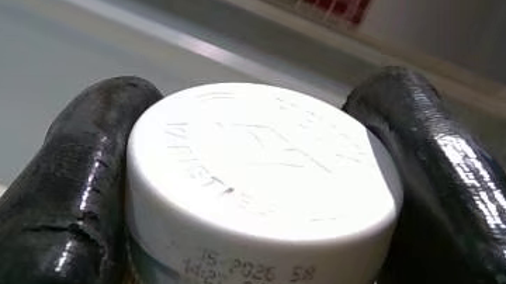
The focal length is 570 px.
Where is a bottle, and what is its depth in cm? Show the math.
Location: (264, 193)
Opposite edges: (130, 245), (379, 264)
Size in pixels = sqrt((379 - 130)^2 + (264 - 245)^2) = 250 px
True size: about 3.0 cm
Distance = focal length * true size / size in pixels = 570 * 3.0 / 250 = 6.8 cm
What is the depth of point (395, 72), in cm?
9.1
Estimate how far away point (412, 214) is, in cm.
7.0
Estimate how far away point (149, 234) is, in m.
0.066
